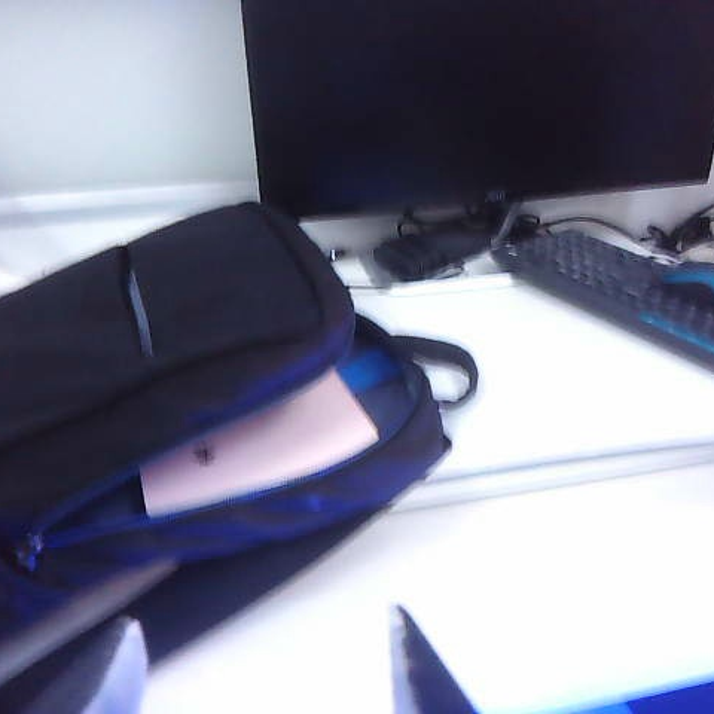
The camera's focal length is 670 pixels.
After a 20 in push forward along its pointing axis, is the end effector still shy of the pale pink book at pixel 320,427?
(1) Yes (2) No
2
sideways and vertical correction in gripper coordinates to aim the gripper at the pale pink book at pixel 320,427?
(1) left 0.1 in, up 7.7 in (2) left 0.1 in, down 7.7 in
2
